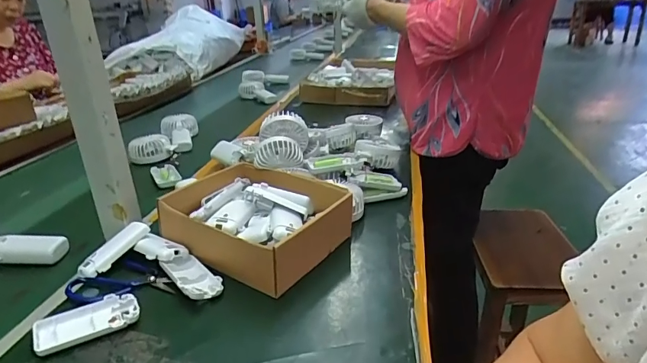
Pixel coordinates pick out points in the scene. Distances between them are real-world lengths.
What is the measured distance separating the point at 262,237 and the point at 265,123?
0.286m

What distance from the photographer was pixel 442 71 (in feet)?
2.920

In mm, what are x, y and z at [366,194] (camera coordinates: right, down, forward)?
(70, 22, 703)

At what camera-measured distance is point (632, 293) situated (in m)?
0.245

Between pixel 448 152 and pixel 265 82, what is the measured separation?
853mm

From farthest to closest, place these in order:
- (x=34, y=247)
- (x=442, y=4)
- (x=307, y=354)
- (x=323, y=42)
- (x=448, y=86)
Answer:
(x=323, y=42)
(x=448, y=86)
(x=442, y=4)
(x=34, y=247)
(x=307, y=354)

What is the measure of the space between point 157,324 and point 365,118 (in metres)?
0.680

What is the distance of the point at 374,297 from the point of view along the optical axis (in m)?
0.501

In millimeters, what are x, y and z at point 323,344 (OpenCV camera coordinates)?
(0, 165, 436)

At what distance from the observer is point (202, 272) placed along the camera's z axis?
20.50 inches

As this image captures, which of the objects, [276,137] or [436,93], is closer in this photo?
[276,137]

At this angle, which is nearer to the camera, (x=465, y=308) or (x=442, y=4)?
(x=442, y=4)

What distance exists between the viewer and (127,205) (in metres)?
0.568

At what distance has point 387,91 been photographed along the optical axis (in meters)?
1.303

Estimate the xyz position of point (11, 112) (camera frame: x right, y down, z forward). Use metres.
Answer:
(-0.664, -0.147, 0.919)

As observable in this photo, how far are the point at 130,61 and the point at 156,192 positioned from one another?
1.056 meters

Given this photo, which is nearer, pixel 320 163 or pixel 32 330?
pixel 32 330

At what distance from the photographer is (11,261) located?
0.561m

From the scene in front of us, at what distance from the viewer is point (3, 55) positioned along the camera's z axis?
1.340m

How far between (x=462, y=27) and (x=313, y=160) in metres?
0.360

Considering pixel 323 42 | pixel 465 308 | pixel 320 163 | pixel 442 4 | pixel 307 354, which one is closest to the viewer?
pixel 307 354

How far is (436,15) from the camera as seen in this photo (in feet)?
2.620

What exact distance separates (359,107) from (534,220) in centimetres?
56.0
